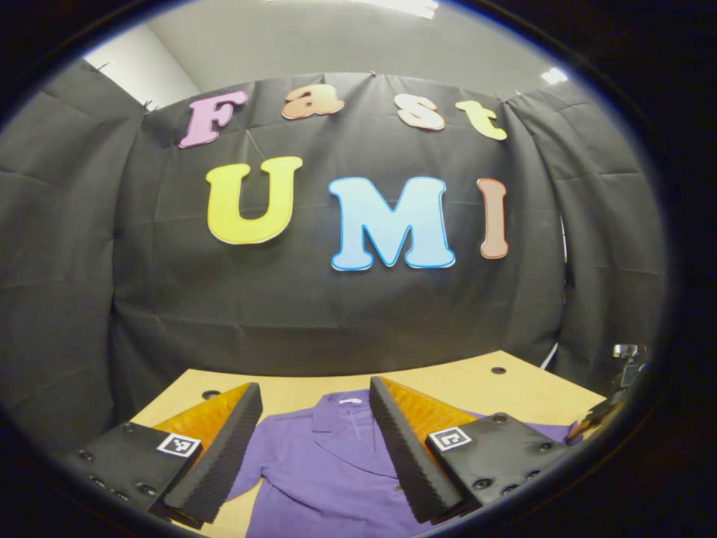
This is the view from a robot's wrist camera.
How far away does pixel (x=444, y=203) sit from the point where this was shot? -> 83.8 cm
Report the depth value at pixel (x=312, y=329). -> 77.3 cm
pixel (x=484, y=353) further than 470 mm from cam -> yes
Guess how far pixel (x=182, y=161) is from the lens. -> 71.4 cm
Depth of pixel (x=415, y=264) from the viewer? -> 79.6 cm
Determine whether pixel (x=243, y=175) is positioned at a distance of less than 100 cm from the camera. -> yes
